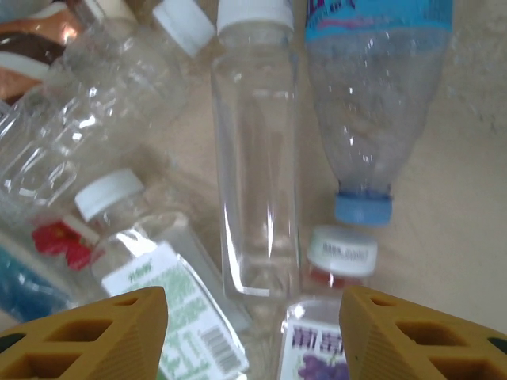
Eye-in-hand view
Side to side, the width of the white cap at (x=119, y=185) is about 1.7 centimeters.
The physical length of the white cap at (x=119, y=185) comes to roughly 3.9 centimeters.
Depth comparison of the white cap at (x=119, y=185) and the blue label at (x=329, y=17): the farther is the white cap.
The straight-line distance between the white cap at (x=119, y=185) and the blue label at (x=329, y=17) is 15.0 centimeters.
